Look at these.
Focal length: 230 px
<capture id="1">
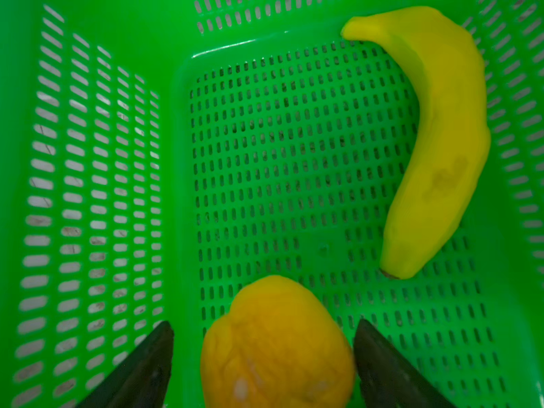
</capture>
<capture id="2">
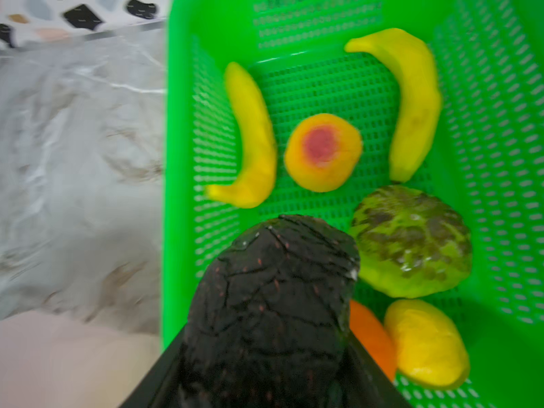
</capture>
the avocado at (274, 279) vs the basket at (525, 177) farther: The basket.
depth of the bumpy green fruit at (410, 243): 5.6 in.
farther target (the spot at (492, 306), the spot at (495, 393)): The spot at (492, 306).
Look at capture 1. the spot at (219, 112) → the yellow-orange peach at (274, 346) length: 5.8 in.
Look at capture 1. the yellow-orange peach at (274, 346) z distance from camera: 3.0 in.
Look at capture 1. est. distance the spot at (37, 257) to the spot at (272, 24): 7.3 in.
